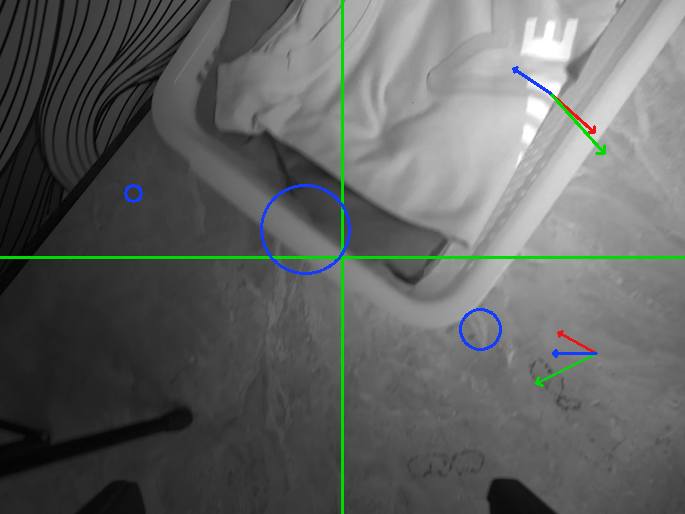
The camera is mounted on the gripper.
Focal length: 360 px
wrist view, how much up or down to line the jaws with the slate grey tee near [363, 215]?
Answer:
Up 1.7 centimetres
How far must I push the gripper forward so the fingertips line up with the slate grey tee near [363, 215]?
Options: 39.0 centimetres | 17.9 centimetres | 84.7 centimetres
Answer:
17.9 centimetres
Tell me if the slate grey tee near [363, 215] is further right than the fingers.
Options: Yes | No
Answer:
Yes
